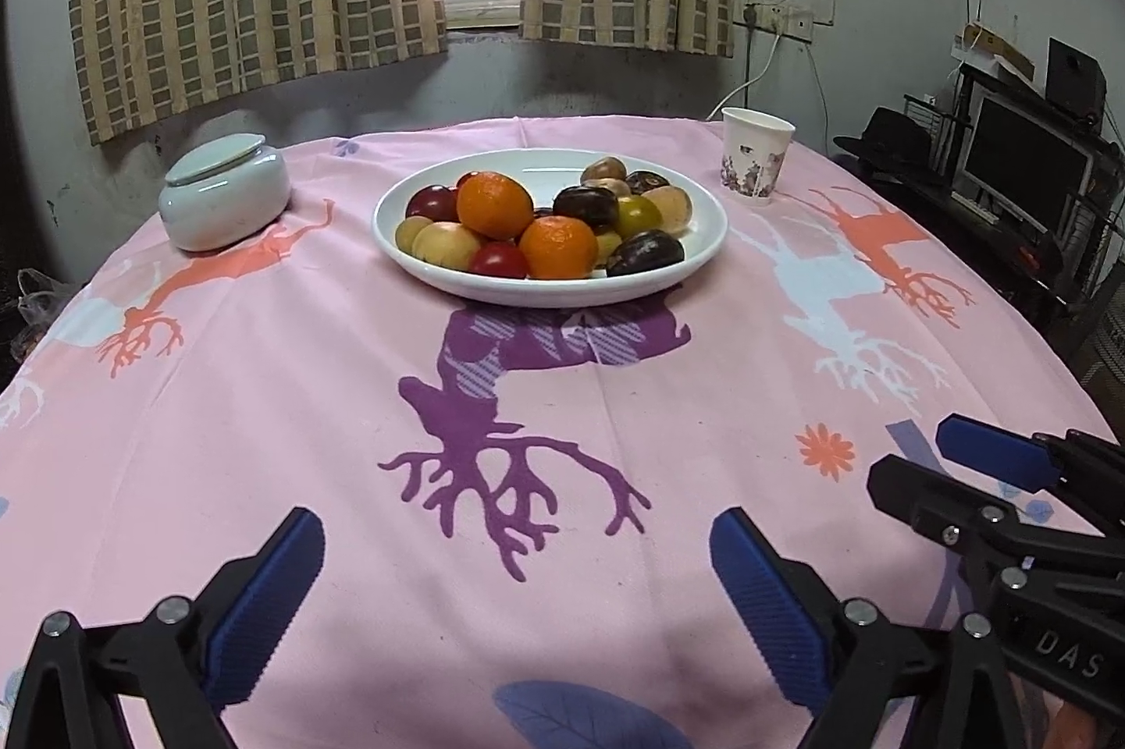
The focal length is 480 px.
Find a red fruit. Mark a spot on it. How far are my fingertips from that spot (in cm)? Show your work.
Where the fingertips would meet: pixel (514, 498), depth ~ 13.1 cm
Red fruit: pixel (499, 260), depth ~ 25.7 cm
Forward = object depth - fingertip depth = 25.7 - 13.1 = 12.6 cm
Right of the fingertips ~ -0.8 cm
Down from the fingertips ~ -9.6 cm
Distance = sqrt(forward**2 + right**2 + down**2) = sqrt(12.6**2 + (-0.8)**2 + (-9.6)**2) = 15.9 cm
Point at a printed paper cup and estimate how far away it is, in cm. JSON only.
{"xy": [752, 154], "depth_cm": 36.0}
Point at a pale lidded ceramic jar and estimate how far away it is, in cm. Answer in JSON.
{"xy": [224, 194], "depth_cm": 34.5}
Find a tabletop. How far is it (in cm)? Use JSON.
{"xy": [329, 424], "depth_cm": 21.6}
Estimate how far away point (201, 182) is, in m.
0.334
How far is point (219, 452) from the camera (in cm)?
20.1
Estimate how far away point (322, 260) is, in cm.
33.1
